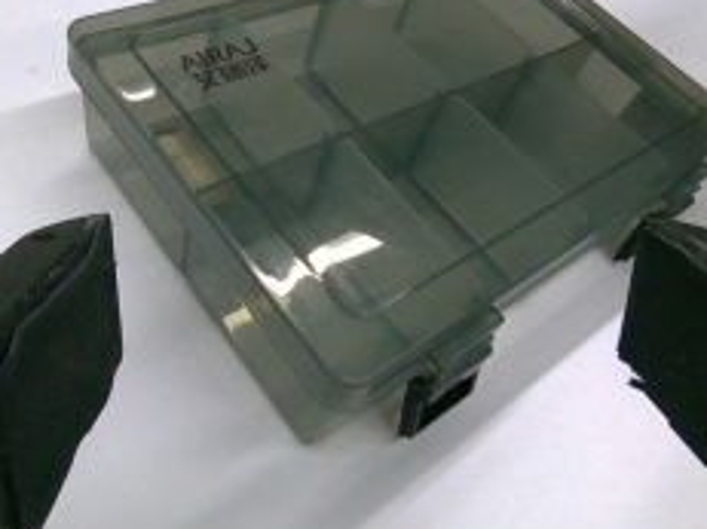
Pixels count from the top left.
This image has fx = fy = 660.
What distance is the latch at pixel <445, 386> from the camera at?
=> About 17.5 cm
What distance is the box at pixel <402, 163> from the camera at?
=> About 23.2 cm
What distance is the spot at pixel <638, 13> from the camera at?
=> About 37.9 cm
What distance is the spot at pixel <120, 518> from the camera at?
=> About 15.7 cm
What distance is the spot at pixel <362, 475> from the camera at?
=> About 18.0 cm
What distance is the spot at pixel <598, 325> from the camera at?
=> About 23.4 cm
